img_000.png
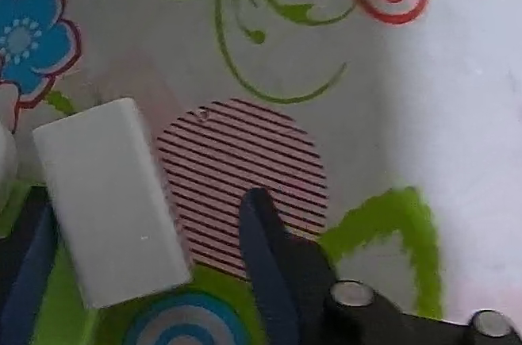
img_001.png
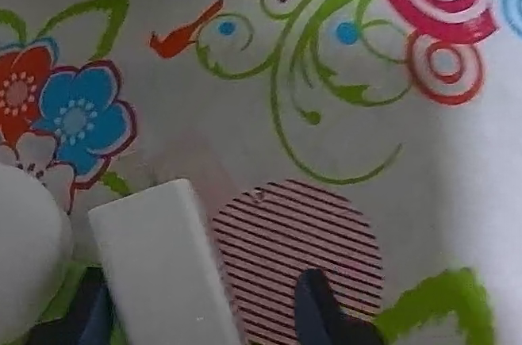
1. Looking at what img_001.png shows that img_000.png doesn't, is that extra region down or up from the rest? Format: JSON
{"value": "up"}
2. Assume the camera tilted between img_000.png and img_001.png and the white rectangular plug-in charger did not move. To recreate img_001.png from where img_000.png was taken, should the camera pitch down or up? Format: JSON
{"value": "up"}
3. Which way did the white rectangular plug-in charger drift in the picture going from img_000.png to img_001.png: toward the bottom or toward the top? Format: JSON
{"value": "toward the bottom"}
